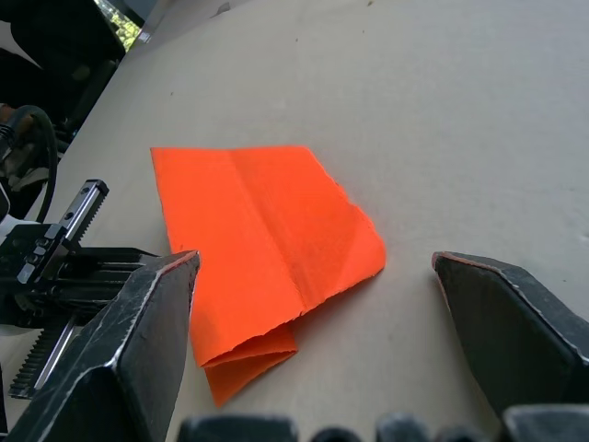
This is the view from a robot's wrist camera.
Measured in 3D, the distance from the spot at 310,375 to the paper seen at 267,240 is 4.8 cm.
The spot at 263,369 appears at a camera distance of 12.3 cm.
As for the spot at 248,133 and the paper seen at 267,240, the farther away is the spot at 248,133.
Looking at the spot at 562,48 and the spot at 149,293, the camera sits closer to the spot at 149,293.
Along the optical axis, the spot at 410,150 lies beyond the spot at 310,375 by 2.1 cm.
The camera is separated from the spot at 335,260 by 11.9 cm.
